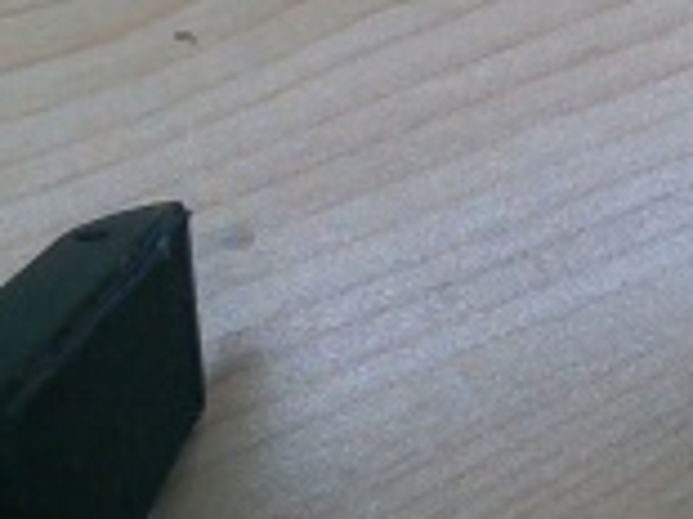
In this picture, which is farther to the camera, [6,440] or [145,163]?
[145,163]

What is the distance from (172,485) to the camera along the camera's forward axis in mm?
107

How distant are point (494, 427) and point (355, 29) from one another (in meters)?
0.056

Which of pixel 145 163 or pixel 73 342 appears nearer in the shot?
pixel 73 342

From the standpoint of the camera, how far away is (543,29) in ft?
0.416

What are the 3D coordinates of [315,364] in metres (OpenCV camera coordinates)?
(-0.003, 0.012, 0.110)

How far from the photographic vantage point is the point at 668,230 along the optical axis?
0.370 feet

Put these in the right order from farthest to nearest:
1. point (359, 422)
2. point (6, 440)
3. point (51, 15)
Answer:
point (51, 15)
point (359, 422)
point (6, 440)

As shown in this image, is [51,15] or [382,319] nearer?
[382,319]

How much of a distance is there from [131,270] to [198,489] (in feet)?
0.112

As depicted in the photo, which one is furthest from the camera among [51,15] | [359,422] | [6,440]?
[51,15]

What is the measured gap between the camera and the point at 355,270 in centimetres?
11.5

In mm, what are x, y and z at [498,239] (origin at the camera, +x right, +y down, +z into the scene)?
(18, -2, 114)

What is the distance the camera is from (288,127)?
0.124 m

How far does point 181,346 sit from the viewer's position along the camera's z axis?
0.089 meters

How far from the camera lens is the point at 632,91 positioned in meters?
0.121

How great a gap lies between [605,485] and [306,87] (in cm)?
6.2

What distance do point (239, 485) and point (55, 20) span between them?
6.8 cm

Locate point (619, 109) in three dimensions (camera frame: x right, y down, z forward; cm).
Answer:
(3.5, -1.9, 12.0)

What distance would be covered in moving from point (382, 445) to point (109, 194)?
0.046 metres

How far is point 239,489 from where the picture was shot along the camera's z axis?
106 millimetres

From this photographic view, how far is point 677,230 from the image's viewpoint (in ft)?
0.370

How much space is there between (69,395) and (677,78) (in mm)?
87
